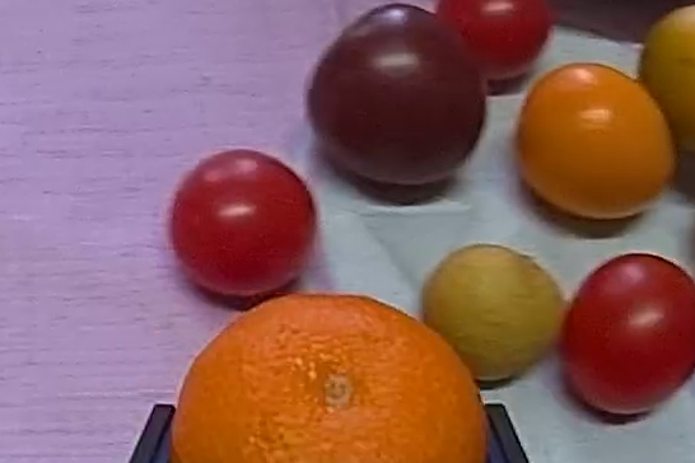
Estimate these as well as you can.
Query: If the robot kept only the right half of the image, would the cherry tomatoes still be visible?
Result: no
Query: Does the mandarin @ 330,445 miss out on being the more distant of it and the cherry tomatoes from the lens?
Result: yes
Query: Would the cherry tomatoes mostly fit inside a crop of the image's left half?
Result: yes
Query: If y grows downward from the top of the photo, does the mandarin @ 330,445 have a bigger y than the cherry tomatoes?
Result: yes
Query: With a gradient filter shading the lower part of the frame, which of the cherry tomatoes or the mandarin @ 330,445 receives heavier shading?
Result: the mandarin
